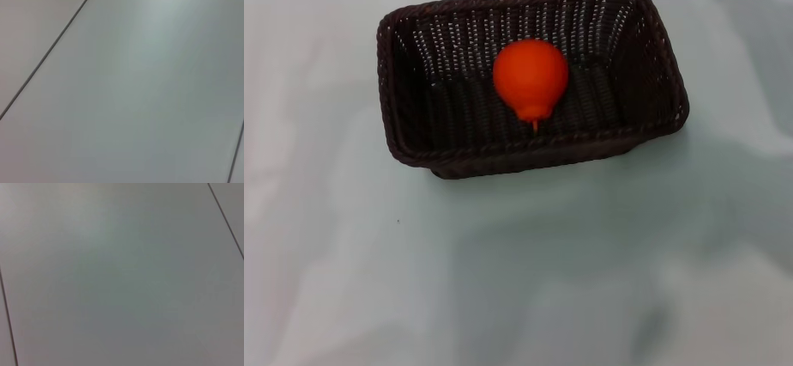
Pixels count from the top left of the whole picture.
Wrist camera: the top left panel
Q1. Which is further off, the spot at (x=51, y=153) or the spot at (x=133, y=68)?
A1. the spot at (x=133, y=68)

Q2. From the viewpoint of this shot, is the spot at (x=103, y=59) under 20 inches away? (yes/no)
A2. no

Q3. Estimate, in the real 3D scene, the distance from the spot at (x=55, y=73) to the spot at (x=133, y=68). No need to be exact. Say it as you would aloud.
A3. six inches

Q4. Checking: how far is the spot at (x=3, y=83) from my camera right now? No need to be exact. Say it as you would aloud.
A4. twenty-four inches

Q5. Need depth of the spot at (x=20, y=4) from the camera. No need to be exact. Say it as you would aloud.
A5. twenty-seven inches

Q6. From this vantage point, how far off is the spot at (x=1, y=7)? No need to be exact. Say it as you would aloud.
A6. twenty-seven inches

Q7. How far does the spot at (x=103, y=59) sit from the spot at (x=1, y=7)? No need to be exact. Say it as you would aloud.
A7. eight inches

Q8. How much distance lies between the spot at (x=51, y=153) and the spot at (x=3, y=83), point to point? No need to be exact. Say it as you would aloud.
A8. six inches

